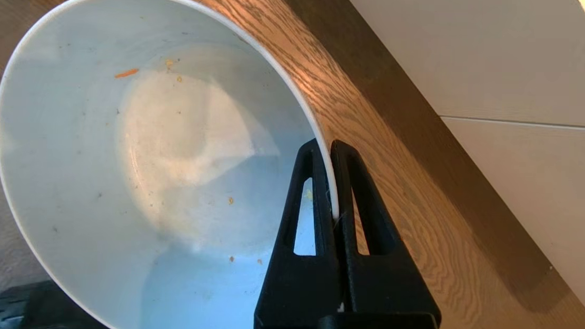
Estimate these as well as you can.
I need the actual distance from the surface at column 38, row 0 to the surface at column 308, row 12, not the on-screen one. About 16.9 inches
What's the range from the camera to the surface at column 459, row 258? About 29.7 inches
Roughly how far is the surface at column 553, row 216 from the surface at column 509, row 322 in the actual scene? About 17.8 inches
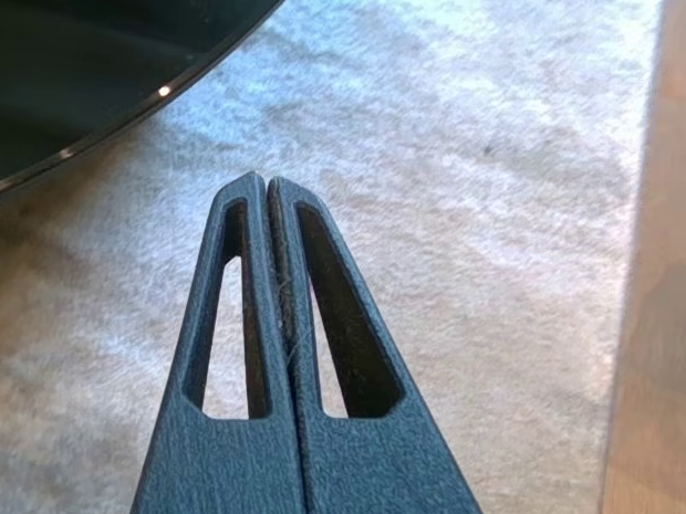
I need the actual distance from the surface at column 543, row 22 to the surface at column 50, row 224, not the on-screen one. About 26.6 inches
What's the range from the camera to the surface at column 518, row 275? About 33.6 inches
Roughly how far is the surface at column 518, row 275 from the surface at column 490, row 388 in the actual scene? About 5.3 inches
